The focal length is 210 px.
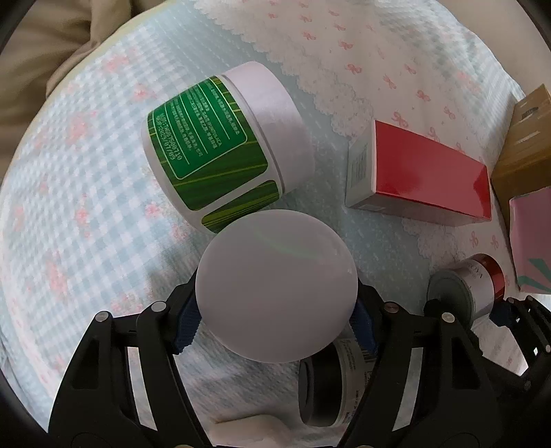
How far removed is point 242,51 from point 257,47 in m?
0.015

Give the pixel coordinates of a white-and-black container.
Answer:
(327, 385)

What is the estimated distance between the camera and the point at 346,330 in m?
0.116

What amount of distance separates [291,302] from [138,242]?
11.2 cm

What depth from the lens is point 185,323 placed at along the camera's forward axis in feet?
0.237

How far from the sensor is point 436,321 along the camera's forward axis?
0.063 meters

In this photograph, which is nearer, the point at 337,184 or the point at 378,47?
the point at 337,184

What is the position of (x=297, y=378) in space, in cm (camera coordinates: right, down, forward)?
(1.5, 11.1, 10.9)

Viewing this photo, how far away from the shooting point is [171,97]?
142 millimetres

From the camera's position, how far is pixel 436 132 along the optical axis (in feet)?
0.487

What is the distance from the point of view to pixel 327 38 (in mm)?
168

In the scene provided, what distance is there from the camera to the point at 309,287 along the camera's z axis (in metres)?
0.084

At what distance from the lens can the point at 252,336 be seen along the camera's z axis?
8.2cm

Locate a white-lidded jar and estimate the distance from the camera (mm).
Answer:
(275, 286), 84 mm

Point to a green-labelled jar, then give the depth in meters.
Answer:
(220, 145), 0.076 meters

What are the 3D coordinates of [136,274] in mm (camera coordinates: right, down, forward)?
(-98, 43, 122)

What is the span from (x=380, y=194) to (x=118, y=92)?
0.245 meters

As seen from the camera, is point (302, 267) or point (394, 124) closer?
point (302, 267)

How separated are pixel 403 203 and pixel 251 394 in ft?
0.512
